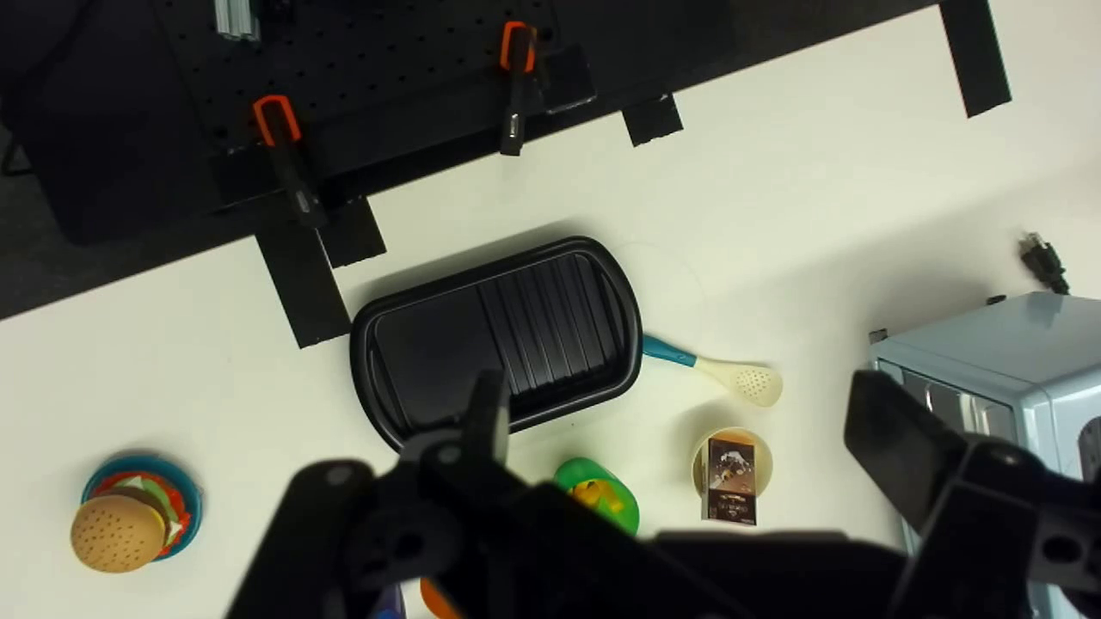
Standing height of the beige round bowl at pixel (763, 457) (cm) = 4.2
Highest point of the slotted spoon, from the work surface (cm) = 1.6
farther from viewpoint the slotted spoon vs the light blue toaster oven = slotted spoon
